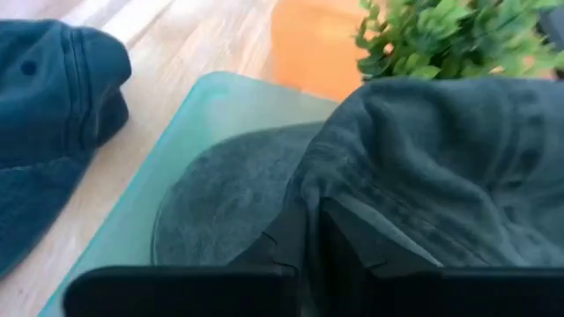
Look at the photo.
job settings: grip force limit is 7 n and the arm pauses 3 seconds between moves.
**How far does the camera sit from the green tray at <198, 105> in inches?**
10.8

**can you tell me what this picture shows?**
a dark gripper is at a grey-green hat over a pale green surface, with a blue fabric item to the left and a leafy plant and something orange behind.

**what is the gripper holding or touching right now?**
a grey-green fabric hat

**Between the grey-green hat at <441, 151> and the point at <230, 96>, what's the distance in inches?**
8.5

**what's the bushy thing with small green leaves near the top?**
it's a leafy green plant.

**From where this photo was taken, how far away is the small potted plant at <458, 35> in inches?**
6.0

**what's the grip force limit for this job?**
the grip force limit is 7 n.

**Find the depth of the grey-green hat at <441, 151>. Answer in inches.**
4.5

